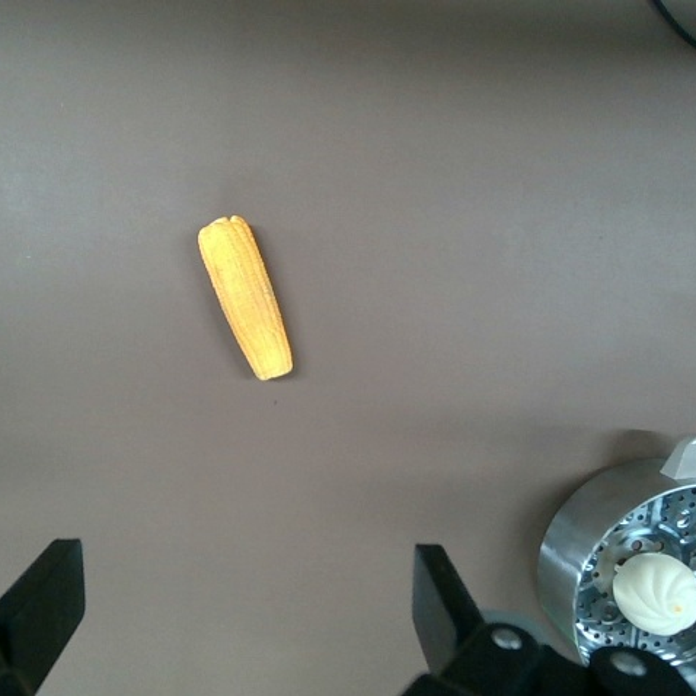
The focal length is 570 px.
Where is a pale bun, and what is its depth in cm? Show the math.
Pixel: (655, 586)
Edges: (620, 612), (694, 575)
Size in pixels = sqrt((694 - 620)^2 + (612 - 575)^2) = 83 px
True size ≈ 7.9 cm
Depth = focal length * true size / size in pixels = 570 * 7.9 / 83 = 54.3 cm
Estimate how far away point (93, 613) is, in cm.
59.1
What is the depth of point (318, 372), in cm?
56.4
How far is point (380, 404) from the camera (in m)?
0.568
